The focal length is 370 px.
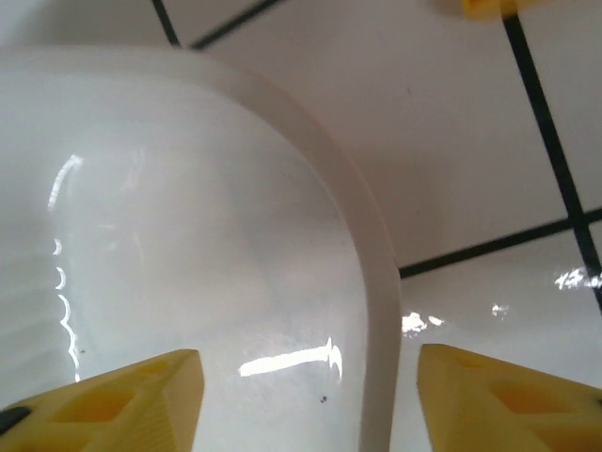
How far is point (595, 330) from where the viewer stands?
0.367ft

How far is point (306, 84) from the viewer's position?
0.400 feet

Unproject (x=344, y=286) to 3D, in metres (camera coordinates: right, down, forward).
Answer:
(0.016, 0.020, 0.133)

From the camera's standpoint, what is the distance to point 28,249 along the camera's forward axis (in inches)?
6.66

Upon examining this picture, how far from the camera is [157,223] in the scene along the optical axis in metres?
0.151

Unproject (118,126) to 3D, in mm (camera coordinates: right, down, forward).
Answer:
(-69, -39, 141)

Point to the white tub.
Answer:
(376, 282)

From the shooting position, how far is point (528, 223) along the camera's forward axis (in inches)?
4.38

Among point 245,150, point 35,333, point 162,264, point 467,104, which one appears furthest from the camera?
point 35,333

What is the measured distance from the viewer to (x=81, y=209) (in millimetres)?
161

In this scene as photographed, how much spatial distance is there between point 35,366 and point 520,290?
0.224 m

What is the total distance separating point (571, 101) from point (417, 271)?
6.5 cm

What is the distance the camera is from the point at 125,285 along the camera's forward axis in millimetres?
162

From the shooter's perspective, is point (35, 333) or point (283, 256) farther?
point (35, 333)

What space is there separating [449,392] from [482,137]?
0.074m

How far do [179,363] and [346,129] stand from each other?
8.5 cm

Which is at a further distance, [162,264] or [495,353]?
[162,264]

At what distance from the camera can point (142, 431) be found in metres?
0.062
